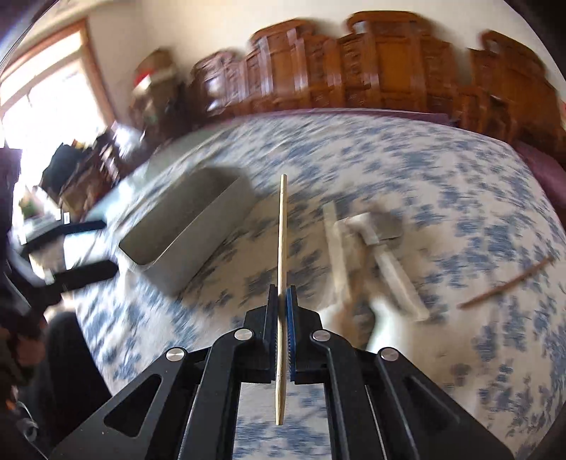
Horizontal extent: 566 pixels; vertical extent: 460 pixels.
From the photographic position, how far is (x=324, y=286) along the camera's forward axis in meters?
0.195

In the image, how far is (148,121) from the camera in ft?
5.046

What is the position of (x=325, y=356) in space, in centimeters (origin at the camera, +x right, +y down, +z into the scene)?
(1.6, 4.4, 7.2)

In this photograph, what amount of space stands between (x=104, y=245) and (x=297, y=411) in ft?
1.625

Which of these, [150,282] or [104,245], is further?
[104,245]

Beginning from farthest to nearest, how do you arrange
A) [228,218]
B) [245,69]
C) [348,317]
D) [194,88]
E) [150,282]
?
1. [194,88]
2. [245,69]
3. [228,218]
4. [150,282]
5. [348,317]

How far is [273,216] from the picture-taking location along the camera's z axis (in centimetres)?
28.6

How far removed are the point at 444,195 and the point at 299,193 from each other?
0.706 feet

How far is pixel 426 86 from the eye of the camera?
73.5 cm

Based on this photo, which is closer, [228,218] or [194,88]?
[228,218]

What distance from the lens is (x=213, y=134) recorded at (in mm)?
774

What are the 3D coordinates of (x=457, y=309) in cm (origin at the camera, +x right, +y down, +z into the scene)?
(15.4, 6.1, 13.8)

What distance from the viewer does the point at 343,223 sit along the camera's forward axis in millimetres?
230

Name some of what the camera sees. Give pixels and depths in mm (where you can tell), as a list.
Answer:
- brown stick (507, 285)
- tray (209, 234): 250 mm
- single pale chopstick (282, 234)

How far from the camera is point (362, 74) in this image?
0.900 m

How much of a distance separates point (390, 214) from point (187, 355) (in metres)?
0.244

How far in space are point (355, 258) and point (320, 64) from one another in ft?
4.351

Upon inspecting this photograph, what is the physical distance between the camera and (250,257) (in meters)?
0.244
